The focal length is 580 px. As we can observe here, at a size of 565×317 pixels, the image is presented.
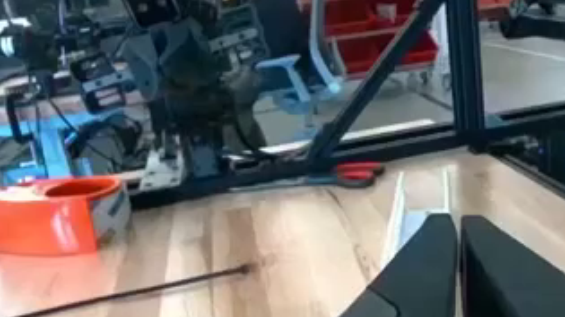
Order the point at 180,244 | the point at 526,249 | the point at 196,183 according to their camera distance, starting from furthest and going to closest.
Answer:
the point at 196,183, the point at 180,244, the point at 526,249

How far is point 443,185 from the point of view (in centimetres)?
66.9

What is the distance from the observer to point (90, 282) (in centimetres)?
60.1

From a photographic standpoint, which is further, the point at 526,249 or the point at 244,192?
the point at 244,192

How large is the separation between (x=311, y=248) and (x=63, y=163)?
199.3cm

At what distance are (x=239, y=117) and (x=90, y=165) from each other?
1.86 meters

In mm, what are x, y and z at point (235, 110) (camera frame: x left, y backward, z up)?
(56, -770, 62)

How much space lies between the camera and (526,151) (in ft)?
2.60

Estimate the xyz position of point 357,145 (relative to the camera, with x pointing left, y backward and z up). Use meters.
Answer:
(-0.107, -0.818, 0.018)

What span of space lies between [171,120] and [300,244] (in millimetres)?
258

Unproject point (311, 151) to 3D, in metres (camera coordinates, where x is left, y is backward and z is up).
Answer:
(-0.041, -0.790, 0.010)

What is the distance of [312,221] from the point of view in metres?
0.64

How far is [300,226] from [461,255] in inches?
21.78

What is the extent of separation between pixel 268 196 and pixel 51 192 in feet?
0.79

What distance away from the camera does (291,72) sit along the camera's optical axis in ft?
7.83

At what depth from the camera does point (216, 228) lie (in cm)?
67.6

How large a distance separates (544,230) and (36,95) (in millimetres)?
2146

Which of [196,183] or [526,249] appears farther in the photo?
[196,183]

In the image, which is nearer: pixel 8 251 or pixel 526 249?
pixel 526 249

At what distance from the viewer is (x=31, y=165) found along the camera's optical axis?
8.001 feet

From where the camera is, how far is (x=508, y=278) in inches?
2.90

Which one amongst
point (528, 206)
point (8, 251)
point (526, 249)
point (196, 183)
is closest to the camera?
point (526, 249)

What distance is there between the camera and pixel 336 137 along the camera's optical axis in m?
0.78
